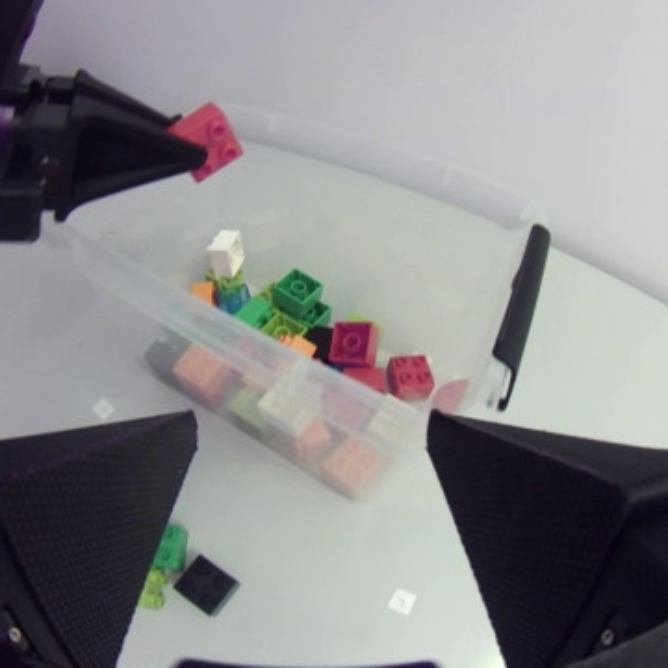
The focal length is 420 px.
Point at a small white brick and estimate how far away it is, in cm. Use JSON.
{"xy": [225, 249], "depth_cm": 36.1}
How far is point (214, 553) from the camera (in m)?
0.253
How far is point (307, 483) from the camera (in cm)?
29.2
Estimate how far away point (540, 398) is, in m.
0.341
